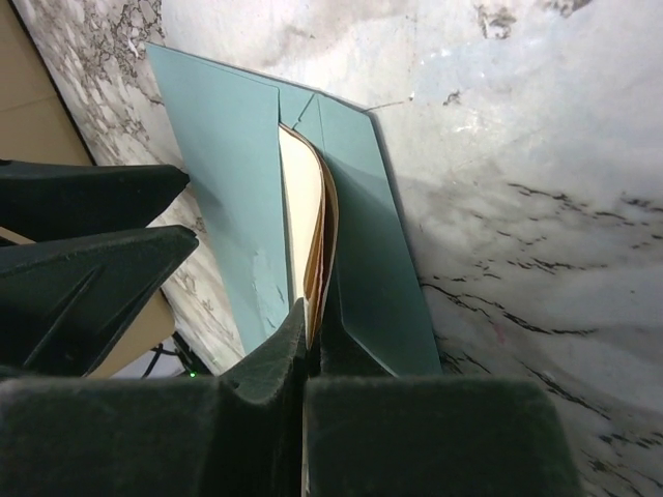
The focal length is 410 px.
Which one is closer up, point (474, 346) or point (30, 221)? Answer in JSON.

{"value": "point (474, 346)"}

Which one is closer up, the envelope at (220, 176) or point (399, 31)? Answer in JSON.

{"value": "point (399, 31)"}

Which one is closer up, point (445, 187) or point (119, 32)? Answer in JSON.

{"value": "point (445, 187)"}

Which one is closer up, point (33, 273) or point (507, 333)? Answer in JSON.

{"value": "point (507, 333)"}

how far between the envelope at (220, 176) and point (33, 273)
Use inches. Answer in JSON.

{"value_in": 3.0}

